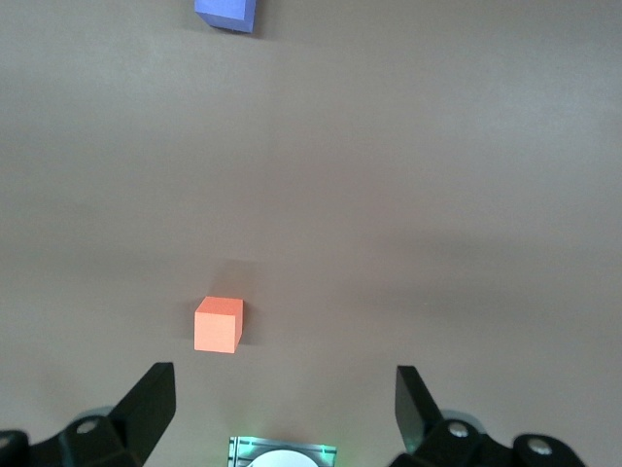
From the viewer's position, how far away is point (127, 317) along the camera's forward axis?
0.61 metres

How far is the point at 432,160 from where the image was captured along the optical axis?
546mm

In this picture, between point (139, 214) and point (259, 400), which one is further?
point (259, 400)

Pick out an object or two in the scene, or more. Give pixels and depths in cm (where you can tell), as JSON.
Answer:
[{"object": "purple block", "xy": [225, 12]}, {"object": "orange block", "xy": [218, 324], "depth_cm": 55.4}]

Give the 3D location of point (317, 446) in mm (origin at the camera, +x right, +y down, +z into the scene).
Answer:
(7, 384, 681)

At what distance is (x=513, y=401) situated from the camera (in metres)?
0.65

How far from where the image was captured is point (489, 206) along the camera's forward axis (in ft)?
1.85

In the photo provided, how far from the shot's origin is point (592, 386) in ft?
2.10

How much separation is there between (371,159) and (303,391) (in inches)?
16.05

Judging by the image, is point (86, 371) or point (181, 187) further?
point (86, 371)

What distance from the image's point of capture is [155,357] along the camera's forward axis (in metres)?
0.64

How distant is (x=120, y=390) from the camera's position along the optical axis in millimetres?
652

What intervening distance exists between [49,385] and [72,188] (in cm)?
35.8

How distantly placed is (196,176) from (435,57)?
37.6cm

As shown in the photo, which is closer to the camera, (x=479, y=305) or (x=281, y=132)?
(x=281, y=132)

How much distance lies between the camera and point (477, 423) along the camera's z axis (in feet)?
2.17

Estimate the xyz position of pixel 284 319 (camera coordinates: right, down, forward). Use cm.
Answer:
(-4.8, 13.8, 61.3)

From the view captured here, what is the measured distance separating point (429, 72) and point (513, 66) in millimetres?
116
